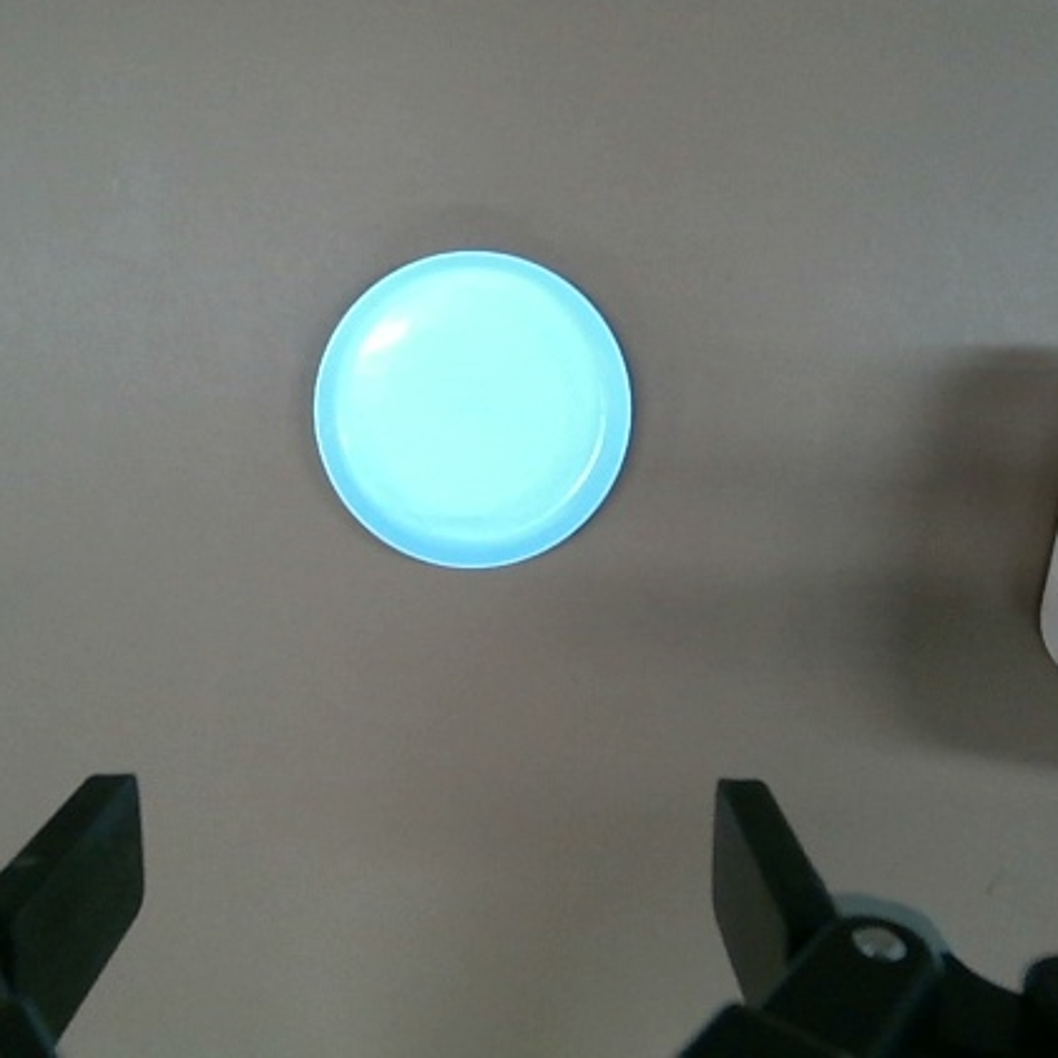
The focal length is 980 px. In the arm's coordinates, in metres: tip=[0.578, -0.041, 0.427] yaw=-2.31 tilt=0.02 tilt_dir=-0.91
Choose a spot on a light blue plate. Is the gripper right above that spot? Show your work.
Light blue plate: at (471, 405)
Where the gripper would land: (469, 523)
Offset right in the picture ≈ 0.003 m
Offset up in the picture ≈ 0.071 m
Picture right, in the arm's axes = (cos(yaw), sin(yaw)) = (cos(-2.31), sin(-2.31)) = (-0.674, -0.739)
Picture up, in the arm's axes = (-sin(yaw), cos(yaw)) = (0.739, -0.674)
Move = offset right × picture right + offset up × picture up = 0.003 × (-0.674, -0.739) + 0.071 × (0.739, -0.674) = (0.050, -0.050) m
Goal = tip + move = (0.578, -0.041) + (0.050, -0.050) = (0.628, -0.091) m
Length of the move = √(0.050² + (-0.050)²) = 0.071 m
Lined up (within 0.02 m)? 0.071 ≥ 0.02, so no
